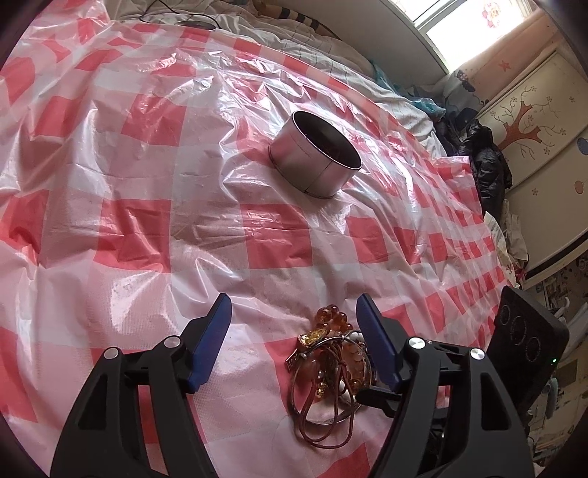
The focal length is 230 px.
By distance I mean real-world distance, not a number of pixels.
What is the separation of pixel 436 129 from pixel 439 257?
0.93 m

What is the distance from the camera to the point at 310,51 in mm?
516

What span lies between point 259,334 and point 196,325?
0.06m

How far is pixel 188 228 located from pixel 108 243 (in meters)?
0.06

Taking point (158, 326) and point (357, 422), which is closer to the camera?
point (158, 326)

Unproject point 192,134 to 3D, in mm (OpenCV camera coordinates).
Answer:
(-89, -93, 172)

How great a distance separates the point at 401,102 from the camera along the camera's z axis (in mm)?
720

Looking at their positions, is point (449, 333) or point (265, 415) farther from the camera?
point (449, 333)

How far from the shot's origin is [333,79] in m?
0.43

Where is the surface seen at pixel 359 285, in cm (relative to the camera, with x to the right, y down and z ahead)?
(6.4, 4.3, 20.6)

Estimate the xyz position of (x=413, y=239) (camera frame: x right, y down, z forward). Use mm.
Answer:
(188, -1, 315)

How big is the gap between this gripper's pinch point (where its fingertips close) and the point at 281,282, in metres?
0.04

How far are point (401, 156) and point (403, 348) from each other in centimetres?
59.0

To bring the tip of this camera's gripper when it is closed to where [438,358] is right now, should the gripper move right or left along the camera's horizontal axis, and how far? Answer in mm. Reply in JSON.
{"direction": "right", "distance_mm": 53}

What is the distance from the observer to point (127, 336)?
0.291 ft

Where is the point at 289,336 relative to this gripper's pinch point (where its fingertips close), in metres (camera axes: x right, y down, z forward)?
(-0.002, 0.034, 0.021)

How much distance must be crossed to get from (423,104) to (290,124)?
3.565ft

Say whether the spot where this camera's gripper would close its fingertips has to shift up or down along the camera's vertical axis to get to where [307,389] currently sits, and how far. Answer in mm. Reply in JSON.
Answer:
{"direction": "down", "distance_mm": 68}

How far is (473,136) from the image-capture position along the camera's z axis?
71.6 cm

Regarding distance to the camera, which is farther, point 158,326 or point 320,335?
point 320,335

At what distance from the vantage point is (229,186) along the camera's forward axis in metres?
0.17

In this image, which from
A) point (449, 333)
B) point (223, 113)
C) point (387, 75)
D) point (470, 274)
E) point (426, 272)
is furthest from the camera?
point (387, 75)

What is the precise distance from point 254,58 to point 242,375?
0.46m

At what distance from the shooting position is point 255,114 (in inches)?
9.39

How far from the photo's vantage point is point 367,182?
30.9 cm

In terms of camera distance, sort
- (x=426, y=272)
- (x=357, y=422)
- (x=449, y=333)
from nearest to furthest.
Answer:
(x=357, y=422) → (x=449, y=333) → (x=426, y=272)

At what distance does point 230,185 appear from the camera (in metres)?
0.17
